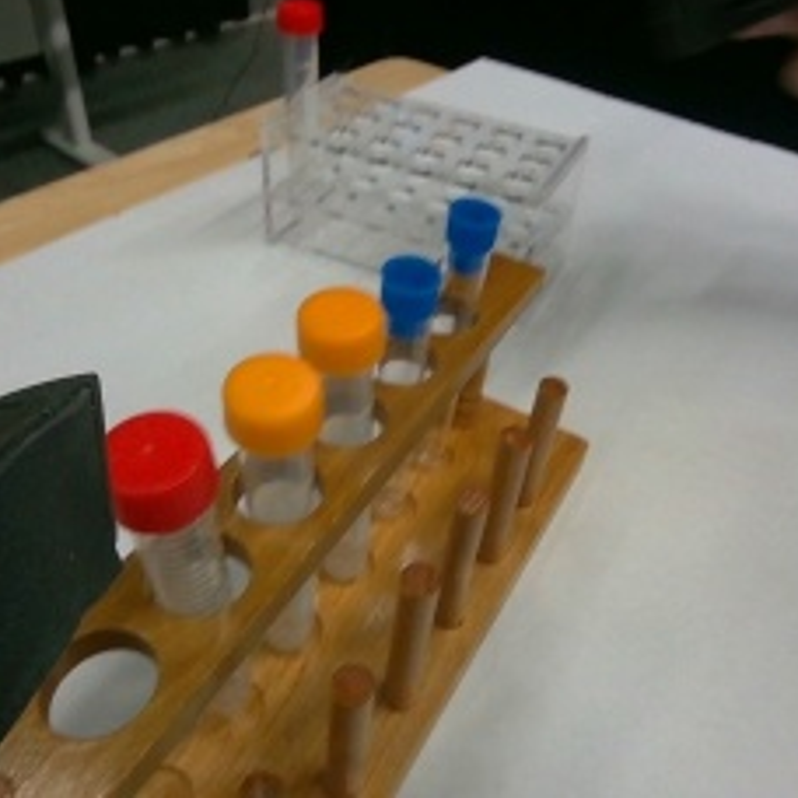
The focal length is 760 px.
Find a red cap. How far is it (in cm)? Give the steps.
Position in the image: (162, 470)
Opposite edges: (154, 416), (173, 530)
Size in pixels = sqrt((173 - 154)**2 + (530 - 416)**2) = 116 px
Actual size ~ 2.1 cm
Distance = focal length * actual size / size in pixels = 760 * 2.1 / 116 = 13.8 cm
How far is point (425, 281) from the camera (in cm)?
19.9
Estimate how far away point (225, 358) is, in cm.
35.6
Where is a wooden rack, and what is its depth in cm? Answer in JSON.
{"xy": [173, 743], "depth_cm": 14.8}
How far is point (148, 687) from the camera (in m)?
0.16
